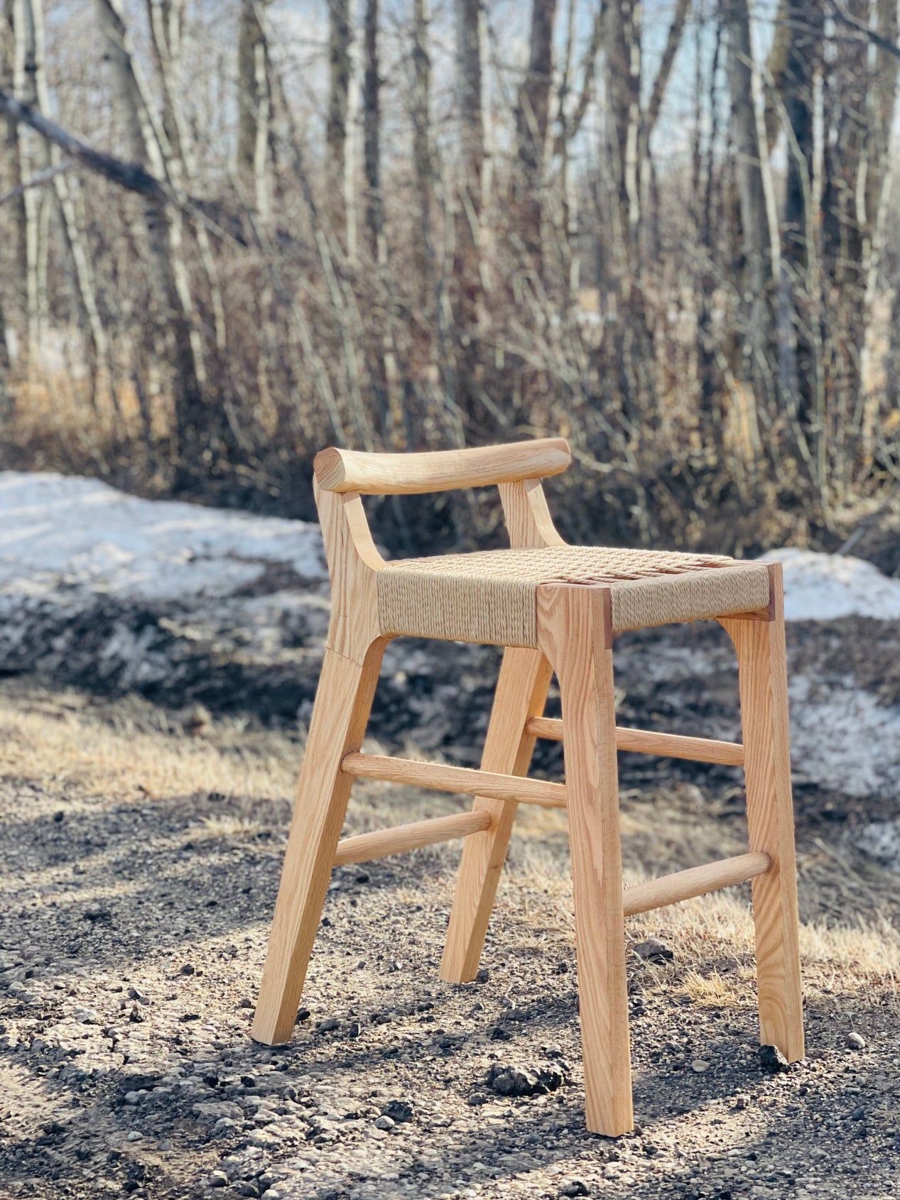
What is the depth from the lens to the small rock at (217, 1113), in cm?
207.6
